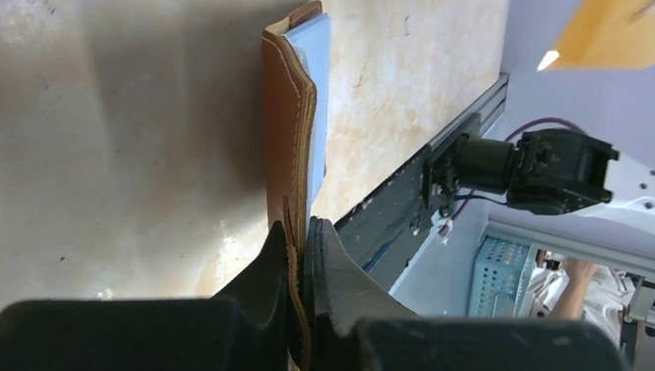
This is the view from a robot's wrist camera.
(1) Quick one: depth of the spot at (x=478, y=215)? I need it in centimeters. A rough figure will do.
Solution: Depth: 76 cm.
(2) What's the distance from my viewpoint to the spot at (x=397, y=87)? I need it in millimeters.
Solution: 344 mm.
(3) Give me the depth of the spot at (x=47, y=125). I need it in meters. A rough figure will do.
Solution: Close to 0.12 m.
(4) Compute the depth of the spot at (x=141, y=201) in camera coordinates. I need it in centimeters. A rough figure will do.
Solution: Depth: 16 cm.
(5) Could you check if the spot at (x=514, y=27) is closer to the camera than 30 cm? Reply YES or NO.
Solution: NO
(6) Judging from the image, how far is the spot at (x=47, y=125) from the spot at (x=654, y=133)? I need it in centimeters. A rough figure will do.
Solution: Around 80 cm.
